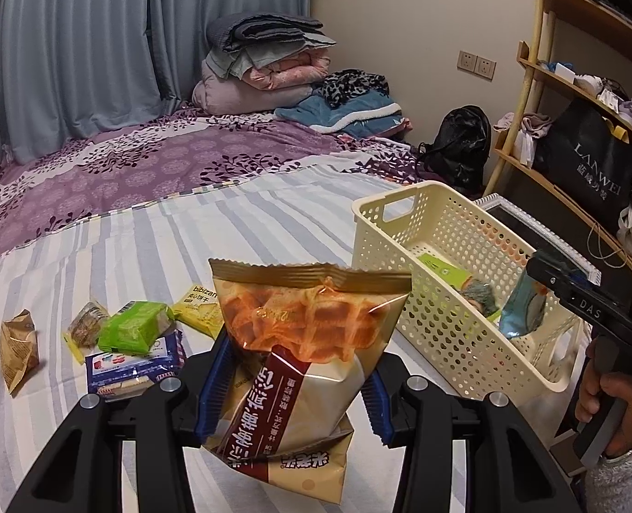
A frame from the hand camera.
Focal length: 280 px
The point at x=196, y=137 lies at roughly 972 millimeters from the camera.
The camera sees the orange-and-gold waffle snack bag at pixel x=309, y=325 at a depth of 88 millimeters.
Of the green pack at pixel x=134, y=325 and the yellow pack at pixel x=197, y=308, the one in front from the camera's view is the green pack.
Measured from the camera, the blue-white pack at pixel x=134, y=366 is 214 millimeters away.
